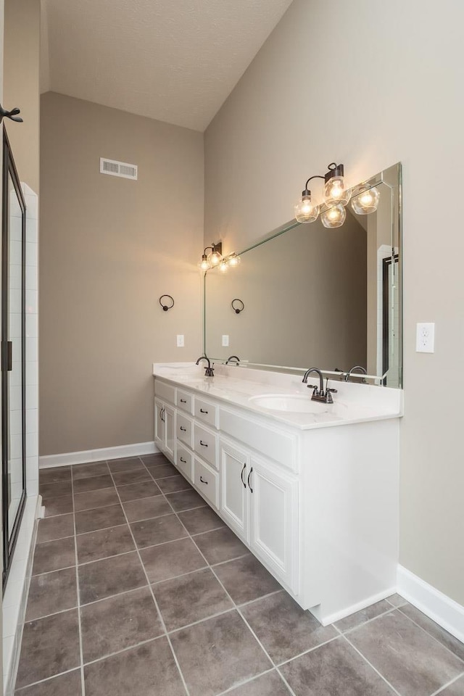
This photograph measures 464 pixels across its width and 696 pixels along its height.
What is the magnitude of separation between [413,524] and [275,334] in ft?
4.49

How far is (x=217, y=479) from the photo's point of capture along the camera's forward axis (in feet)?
6.74

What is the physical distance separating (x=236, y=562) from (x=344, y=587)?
55cm

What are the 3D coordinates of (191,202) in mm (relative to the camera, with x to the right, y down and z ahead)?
(-403, -1457, 3646)

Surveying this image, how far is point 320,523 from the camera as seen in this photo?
137 cm

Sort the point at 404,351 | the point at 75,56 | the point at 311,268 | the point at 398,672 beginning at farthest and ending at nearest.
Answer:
the point at 75,56 > the point at 311,268 > the point at 404,351 > the point at 398,672

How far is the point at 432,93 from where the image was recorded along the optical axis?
55.9 inches

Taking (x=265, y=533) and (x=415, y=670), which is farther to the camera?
(x=265, y=533)

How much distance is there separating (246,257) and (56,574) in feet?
7.61

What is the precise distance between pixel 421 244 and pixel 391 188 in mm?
311

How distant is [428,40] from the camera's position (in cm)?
143

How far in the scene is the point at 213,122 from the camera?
11.4 feet

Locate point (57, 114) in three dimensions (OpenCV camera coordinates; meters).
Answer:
(-1.48, -1.97, 3.08)

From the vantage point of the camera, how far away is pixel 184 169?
361 centimetres

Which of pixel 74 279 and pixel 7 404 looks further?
pixel 74 279

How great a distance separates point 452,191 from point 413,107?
0.44 m

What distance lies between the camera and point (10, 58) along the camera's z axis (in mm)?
2137

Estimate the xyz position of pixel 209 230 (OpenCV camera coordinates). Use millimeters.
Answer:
(-216, -1142, 3549)

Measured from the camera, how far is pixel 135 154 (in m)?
3.38

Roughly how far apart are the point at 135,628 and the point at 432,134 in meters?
2.22

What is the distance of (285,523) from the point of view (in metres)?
1.42

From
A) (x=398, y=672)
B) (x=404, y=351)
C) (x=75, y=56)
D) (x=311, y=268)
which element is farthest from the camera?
(x=75, y=56)

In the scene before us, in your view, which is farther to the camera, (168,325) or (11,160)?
(168,325)
